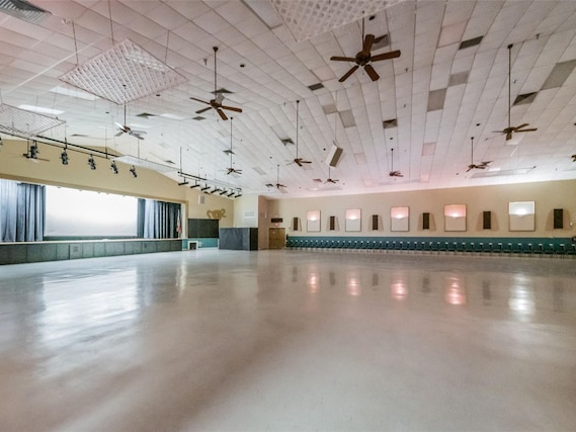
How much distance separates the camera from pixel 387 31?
17.1ft

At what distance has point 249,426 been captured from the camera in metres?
1.73

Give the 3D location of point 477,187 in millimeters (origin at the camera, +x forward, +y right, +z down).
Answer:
(15137, 10459, -1565)

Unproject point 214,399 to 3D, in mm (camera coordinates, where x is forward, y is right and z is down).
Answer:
(2008, -551, 1363)

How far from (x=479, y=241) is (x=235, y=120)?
1427 centimetres

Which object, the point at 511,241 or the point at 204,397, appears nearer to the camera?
the point at 204,397

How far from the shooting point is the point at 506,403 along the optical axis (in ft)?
6.50

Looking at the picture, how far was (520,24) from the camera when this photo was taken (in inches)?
206

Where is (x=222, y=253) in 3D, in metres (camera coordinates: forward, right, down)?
(15.90, -3.88, 2.21)

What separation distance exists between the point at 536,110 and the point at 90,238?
18744 millimetres

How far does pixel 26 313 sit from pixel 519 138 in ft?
46.9

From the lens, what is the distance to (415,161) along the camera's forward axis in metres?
12.4

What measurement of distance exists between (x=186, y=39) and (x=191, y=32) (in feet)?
0.78

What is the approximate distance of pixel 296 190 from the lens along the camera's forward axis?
60.9 ft

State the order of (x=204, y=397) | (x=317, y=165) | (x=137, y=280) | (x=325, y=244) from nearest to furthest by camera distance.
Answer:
(x=204, y=397) < (x=137, y=280) < (x=317, y=165) < (x=325, y=244)

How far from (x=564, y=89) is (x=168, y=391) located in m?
11.0

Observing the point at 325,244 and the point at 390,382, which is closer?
the point at 390,382

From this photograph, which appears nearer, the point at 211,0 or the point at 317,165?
the point at 211,0

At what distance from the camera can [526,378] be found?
7.57 ft

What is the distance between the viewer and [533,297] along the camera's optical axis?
5137mm

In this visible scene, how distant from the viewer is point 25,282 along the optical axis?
256 inches

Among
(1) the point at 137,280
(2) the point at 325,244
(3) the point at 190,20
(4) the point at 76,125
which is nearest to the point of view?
(3) the point at 190,20

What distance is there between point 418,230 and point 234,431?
16.9m
